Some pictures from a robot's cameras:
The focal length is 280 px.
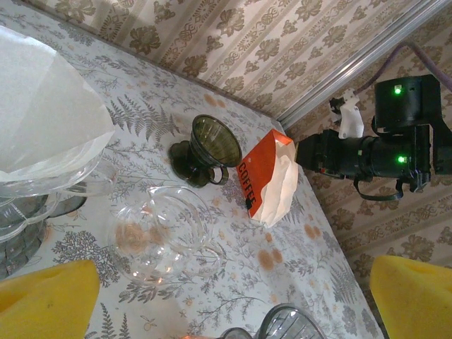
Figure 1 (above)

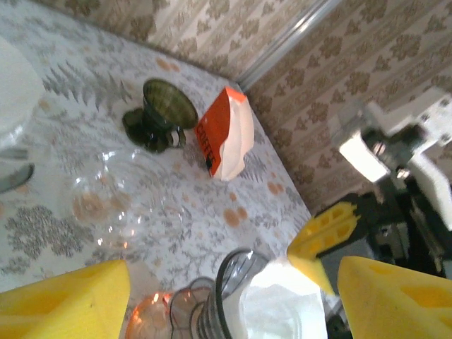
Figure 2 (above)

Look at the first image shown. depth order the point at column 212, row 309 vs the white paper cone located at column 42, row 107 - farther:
The point at column 212, row 309
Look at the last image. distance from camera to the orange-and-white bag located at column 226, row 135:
516 millimetres
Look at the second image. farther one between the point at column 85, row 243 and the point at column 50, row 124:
The point at column 50, row 124
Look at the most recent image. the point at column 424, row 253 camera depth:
156 millimetres
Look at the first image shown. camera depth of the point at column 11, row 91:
179 millimetres
